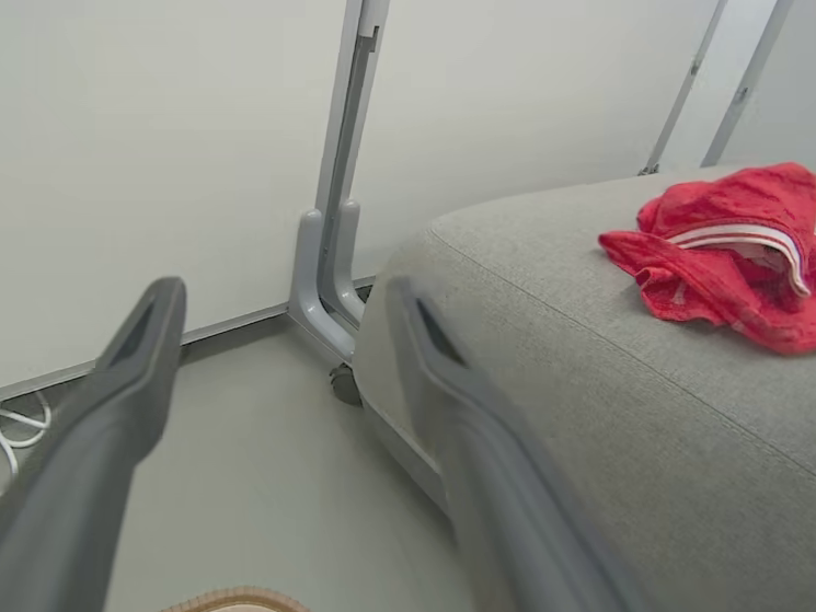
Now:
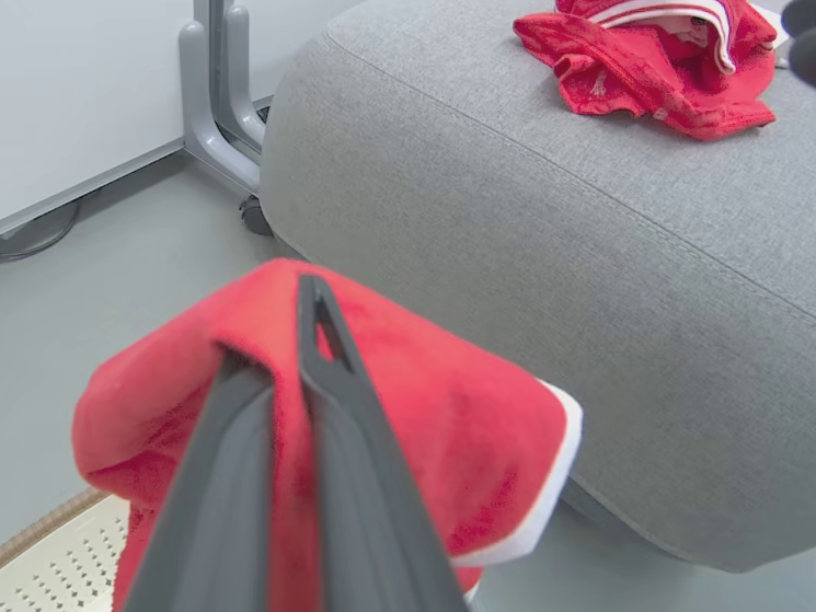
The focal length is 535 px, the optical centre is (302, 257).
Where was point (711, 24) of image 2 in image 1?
[782, 253]
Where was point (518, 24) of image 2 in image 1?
[603, 238]
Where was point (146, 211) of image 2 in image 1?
[244, 365]
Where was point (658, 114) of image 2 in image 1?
[736, 326]
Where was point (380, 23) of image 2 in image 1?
[479, 226]
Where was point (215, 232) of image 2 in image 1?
[304, 393]
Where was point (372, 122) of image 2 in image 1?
[468, 306]
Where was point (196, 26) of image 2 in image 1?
[316, 213]
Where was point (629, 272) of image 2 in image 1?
[716, 471]
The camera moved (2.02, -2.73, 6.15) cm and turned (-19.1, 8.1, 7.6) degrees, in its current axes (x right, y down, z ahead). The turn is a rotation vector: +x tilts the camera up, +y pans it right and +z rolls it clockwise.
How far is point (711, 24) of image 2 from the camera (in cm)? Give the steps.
Match in image 1: (782, 253)
Lens distortion: too large to triangulate
Estimated depth ≈ 34.9 cm
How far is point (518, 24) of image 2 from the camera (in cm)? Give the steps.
Match in image 1: (603, 238)
Lens distortion: small
Corrected for the turn = (603, 238) rotated by (19.1, -8.1, -7.6) degrees = (512, 22)
Parallax in x = 512 - 518 = -6 px, too small to triangulate
Estimated depth ≈ 42.0 cm
